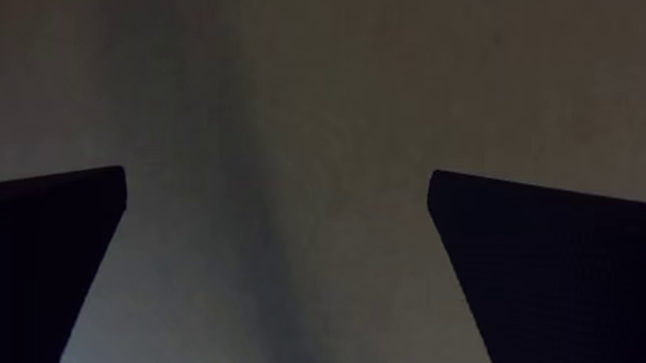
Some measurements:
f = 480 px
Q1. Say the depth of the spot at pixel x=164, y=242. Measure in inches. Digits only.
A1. 12.3

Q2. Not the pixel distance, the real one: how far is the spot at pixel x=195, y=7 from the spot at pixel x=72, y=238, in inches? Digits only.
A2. 9.2

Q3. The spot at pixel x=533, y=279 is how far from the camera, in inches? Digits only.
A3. 3.0

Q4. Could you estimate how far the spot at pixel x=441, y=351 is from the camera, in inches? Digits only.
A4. 12.5

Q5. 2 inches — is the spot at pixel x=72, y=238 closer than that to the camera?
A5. Nope.

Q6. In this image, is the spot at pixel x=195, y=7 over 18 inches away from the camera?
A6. Nope.

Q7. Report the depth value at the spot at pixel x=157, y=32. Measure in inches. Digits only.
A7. 11.1

